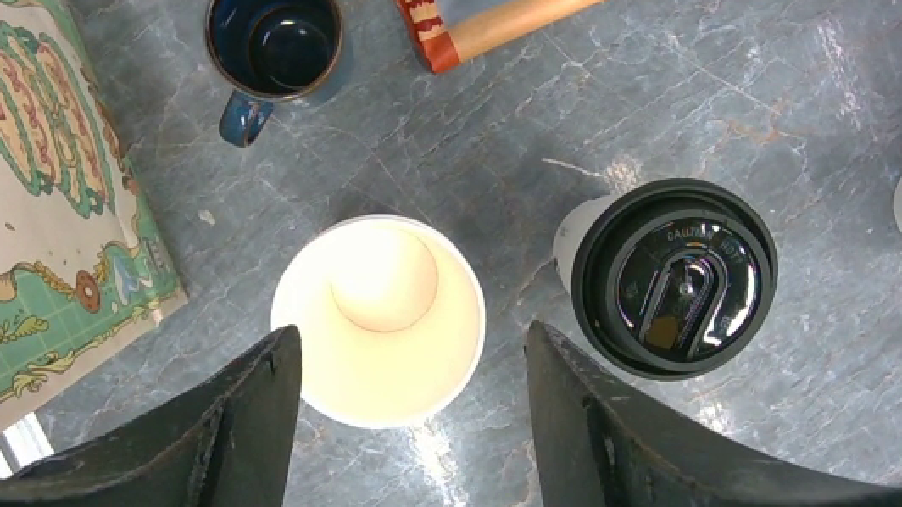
Q1. What's the as-the-crow-flies distance from the black lid located at column 675, row 265 to the navy mug located at column 272, row 16?
A1. about 24.2 cm

Q2. For my lab report, what is the width of the black lid located at column 675, row 265?
A2. about 8.1 cm

Q3. depth check: the navy mug located at column 272, row 16 vs the black lid located at column 675, row 265, which is farther
A3. the navy mug

